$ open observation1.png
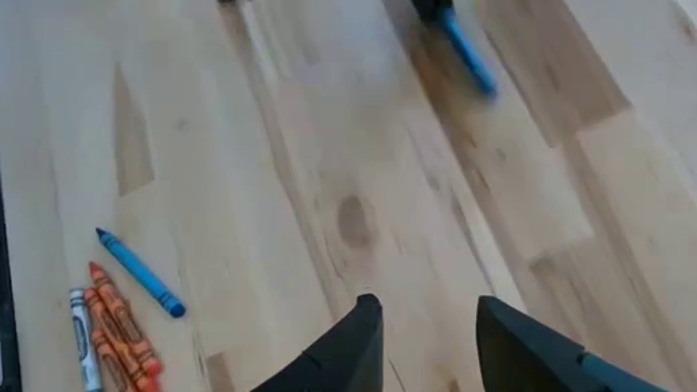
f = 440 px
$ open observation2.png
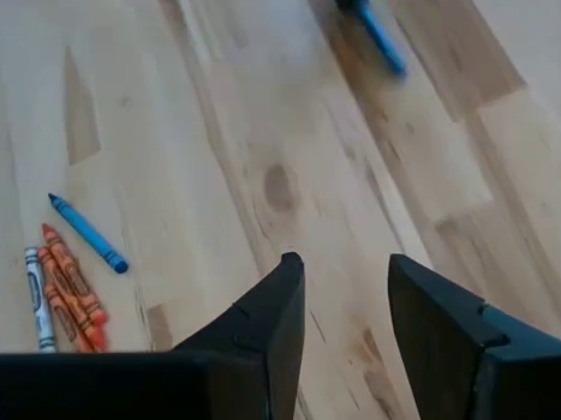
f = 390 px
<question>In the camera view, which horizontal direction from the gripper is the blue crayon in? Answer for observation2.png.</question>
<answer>Left</answer>
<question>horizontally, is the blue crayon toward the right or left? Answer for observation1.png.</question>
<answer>Left</answer>
